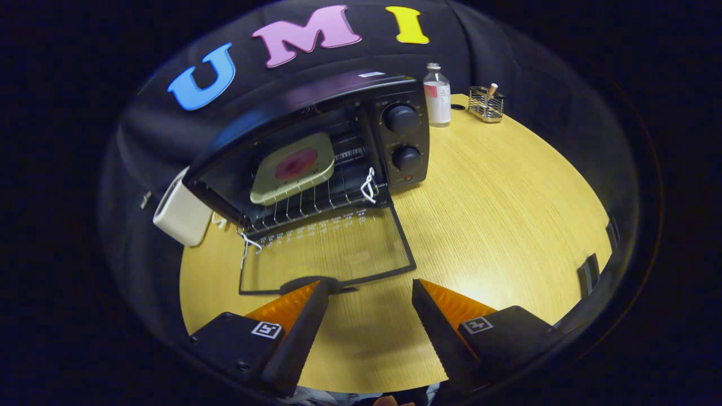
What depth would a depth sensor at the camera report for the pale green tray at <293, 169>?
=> Depth: 29.5 centimetres.
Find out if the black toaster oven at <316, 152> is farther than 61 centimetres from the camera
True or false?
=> False
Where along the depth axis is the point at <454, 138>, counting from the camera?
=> Close to 34.9 centimetres.
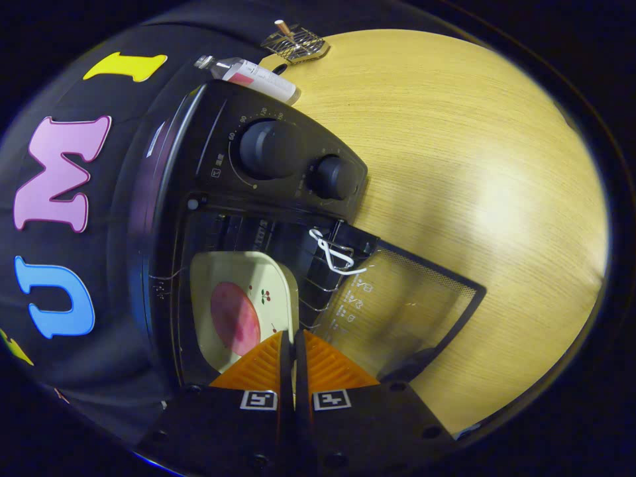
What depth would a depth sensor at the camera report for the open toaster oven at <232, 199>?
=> Depth: 10.8 centimetres.
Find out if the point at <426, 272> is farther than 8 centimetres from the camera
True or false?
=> True
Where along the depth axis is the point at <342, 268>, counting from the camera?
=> Close to 19.7 centimetres.
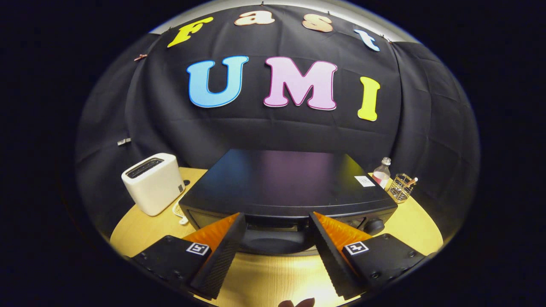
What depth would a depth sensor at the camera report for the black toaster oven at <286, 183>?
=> Depth: 20.4 centimetres.
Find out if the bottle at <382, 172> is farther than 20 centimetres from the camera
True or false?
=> True
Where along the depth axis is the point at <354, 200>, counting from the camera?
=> Close to 16.5 centimetres.
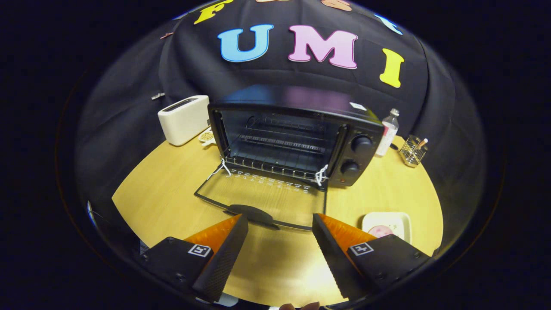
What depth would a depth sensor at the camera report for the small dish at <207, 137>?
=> Depth: 46.8 centimetres.
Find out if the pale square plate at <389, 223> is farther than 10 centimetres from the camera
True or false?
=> True
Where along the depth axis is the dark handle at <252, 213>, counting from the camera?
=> Close to 25.8 centimetres.
